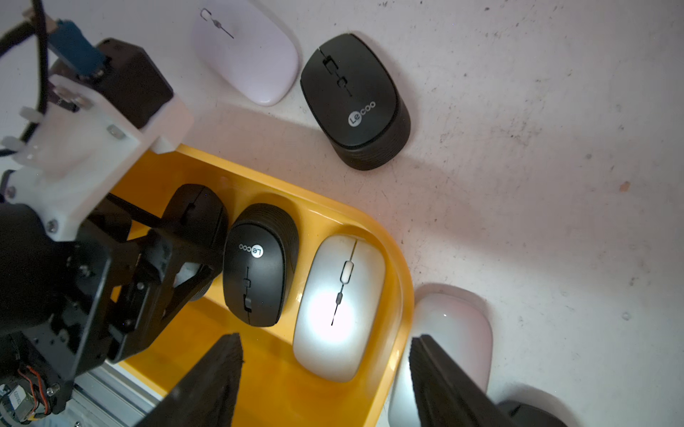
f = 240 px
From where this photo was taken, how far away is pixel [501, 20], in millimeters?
169 millimeters

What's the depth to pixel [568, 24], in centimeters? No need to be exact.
16 centimeters

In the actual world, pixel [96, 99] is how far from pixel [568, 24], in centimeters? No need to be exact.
28 centimeters

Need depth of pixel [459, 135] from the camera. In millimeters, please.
178 millimeters

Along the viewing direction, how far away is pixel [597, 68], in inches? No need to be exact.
6 inches

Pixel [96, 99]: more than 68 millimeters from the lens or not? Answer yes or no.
Yes

